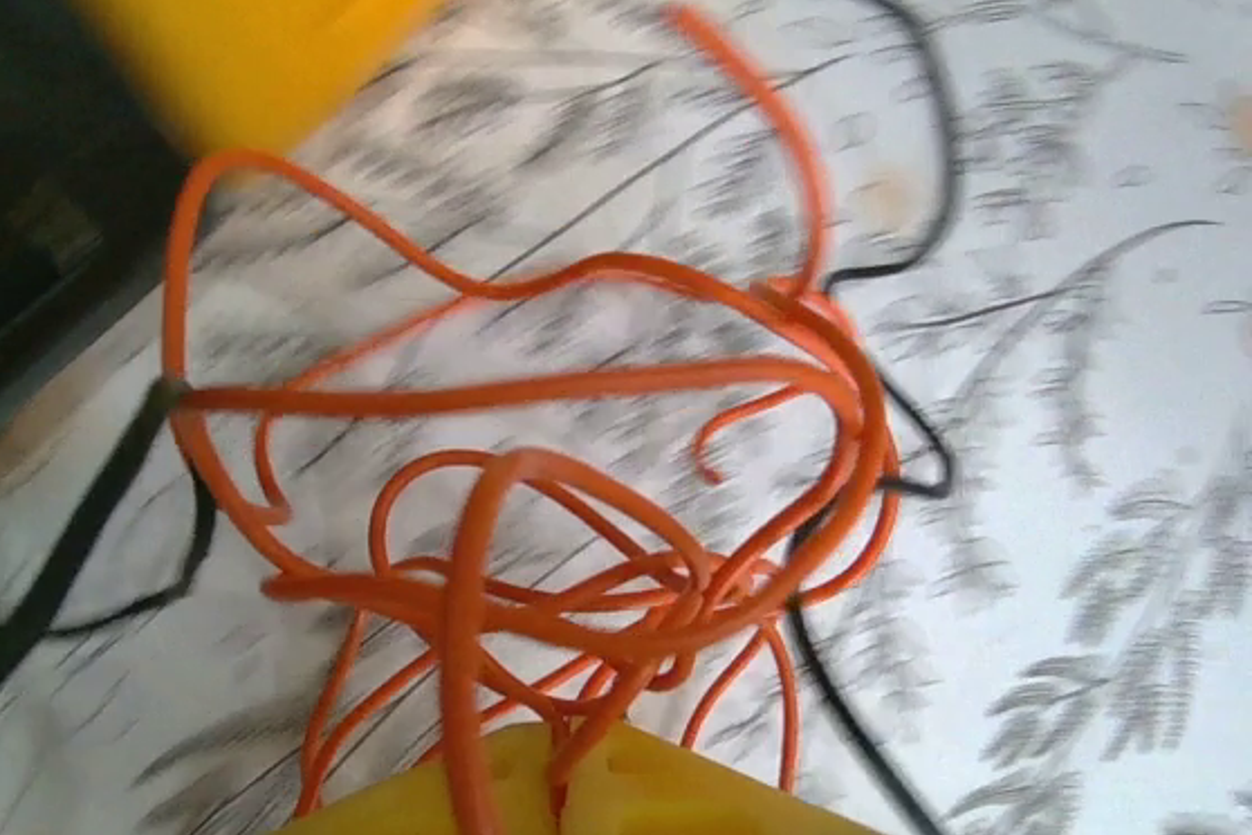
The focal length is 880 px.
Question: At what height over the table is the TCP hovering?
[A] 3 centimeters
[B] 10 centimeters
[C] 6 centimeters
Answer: [A] 3 centimeters

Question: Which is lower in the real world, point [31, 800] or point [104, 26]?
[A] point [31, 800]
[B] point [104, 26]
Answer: [A] point [31, 800]

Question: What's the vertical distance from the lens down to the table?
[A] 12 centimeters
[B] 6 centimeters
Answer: [A] 12 centimeters

